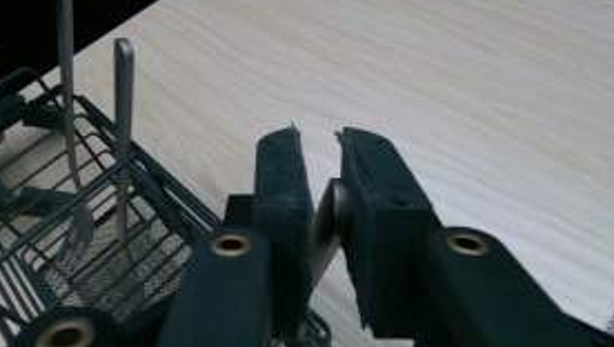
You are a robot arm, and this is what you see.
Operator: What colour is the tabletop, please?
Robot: Pale beige
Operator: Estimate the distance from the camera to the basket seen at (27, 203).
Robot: about 33.2 cm
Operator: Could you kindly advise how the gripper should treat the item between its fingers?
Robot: It should keep a firm, steady grip so that the slim item doesn't slip or twist.
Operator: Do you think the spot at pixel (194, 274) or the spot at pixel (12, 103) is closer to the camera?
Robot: the spot at pixel (194, 274)
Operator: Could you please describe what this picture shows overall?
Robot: A dark two-fingered gripper is holding a slim metallic object above a pale, wood-grained surface. To the left is a black wire basket with metal utensils standing in it, including what looks like a fork.
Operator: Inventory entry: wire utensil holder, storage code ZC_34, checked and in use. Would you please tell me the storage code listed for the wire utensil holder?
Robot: The storage code listed is ZC_34.
